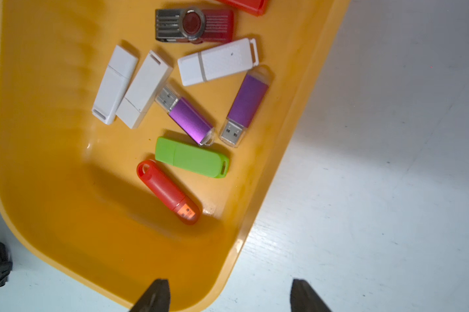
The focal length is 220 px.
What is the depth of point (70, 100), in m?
0.17
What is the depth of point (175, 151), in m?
0.17
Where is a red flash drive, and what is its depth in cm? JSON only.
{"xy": [159, 183], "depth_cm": 18.0}
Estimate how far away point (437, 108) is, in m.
0.14
